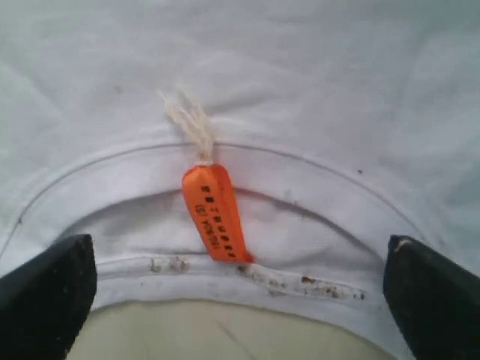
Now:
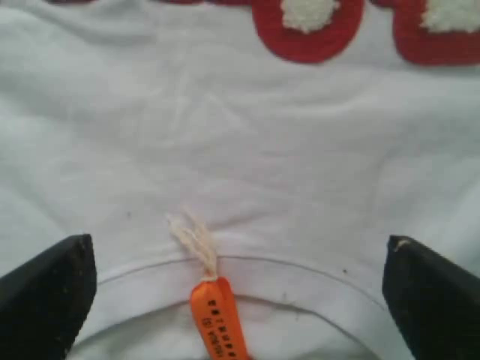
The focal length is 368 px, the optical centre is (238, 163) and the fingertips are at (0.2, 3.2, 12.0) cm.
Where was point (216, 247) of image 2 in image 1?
[213, 132]
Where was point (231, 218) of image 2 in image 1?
[232, 100]
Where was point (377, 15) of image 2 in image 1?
out of view
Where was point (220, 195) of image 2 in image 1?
[219, 71]
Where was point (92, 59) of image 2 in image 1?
out of view
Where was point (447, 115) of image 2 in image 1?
out of view
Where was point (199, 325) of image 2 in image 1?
[192, 212]
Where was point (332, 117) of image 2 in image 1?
out of view
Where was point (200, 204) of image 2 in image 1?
[197, 81]
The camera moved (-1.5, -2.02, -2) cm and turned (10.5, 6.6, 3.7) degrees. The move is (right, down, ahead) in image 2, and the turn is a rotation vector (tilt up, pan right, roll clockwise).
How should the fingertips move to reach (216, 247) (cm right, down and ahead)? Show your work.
In image 1: (213, 132)
Lens distortion: small
With the camera's turn undone = (213, 132) rotated by (-10.5, -6.6, -3.7) degrees = (170, 203)
Parallax in x = 170 − 216 = -46 px
Pixels from centre = 170 − 238 = -68 px
Depth = (focal length × move right − pixels from centre × move ahead) ÷ parallax = (368 × (-1.5) − (-68) × (-2)) ÷ (-46) = (-552 − 136) ÷ (-46) = -688 ÷ (-46) = 15.0 cm
Right of the camera = (x − centre x) × depth ÷ focal length = (216 − 238) × 15.0 ÷ 368 = -0.9 cm
Down from the camera = (y − centre y) × depth ÷ focal length = (247 − 163) × 15.0 ÷ 368 = 3.4 cm
From the fingertips = (right, down, depth) − fingertips = (-0.9, 3.4, 15.0) − (0.2, 3.2, 12.0) = (-1.1, 0.2, 3.0) cm
Is that point where the fingertips would close? no
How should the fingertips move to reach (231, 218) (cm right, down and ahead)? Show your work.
In image 1: (232, 100)
Lens distortion: small
With the camera's turn undone = (232, 100) rotated by (-10.5, -6.6, -3.7) degrees = (188, 170)
Parallax in y = 170 − 218 = -48 px
Pixels from centre = 170 − 163 = 7 px
Depth = (focal length × move down − pixels from centre × move ahead) ÷ parallax = (368 × (-2.02) − 7 × (-2)) ÷ (-48) = (-743.36 − (-14)) ÷ (-48) = -729.36 ÷ (-48) = 15.2 cm
Right of the camera = (x − centre x) × depth ÷ focal length = (231 − 238) × 15.2 ÷ 368 = -0.3 cm
Down from the camera = (y − centre y) × depth ÷ focal length = (218 − 163) × 15.2 ÷ 368 = 2.3 cm
From the fingertips = (right, down, depth) − fingertips = (-0.3, 2.3, 15.2) − (0.2, 3.2, 12.0) = (-0.5, -0.9, 3.2) cm
Is that point where the fingertips would close? no
